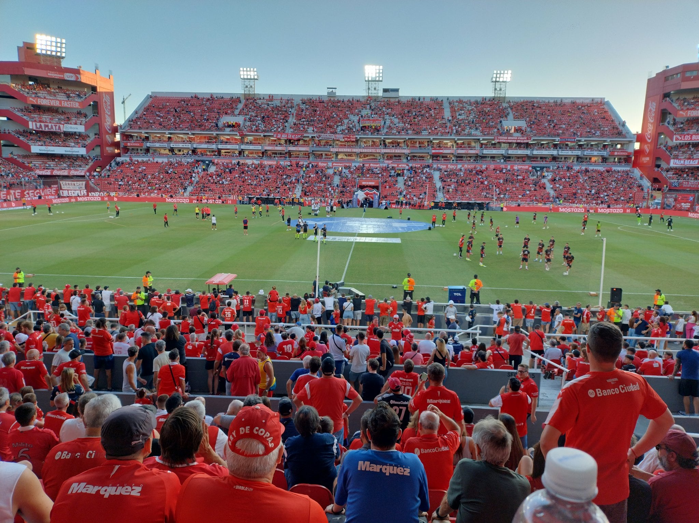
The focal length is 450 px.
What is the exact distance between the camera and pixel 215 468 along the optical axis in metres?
3.06

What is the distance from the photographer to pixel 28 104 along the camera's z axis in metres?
73.4

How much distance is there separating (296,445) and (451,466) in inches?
59.4

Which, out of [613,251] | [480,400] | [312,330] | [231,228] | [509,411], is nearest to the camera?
[509,411]

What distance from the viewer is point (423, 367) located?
9391mm

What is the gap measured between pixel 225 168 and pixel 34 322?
6490 cm

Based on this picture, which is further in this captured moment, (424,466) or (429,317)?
(429,317)

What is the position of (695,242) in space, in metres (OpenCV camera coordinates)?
(28.07, -1.51, 36.50)

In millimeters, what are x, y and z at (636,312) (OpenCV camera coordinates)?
(10574, 1881, 16562)

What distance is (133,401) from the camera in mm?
7629

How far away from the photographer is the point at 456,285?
23562mm

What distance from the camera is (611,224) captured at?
157 feet

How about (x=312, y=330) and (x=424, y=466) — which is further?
(x=312, y=330)

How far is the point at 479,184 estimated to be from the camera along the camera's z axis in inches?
2830

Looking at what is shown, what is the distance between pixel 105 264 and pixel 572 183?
67.8 meters

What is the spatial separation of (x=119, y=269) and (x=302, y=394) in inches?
895

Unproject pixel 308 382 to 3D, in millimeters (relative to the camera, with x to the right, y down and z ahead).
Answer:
(-585, 1701, 6336)

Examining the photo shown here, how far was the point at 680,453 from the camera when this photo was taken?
3.40 meters

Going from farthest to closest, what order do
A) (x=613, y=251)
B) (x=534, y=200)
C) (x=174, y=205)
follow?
(x=534, y=200)
(x=174, y=205)
(x=613, y=251)

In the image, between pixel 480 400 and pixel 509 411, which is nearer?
pixel 509 411

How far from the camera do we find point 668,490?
3342mm

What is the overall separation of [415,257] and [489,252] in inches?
229

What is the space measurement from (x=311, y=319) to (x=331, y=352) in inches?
271
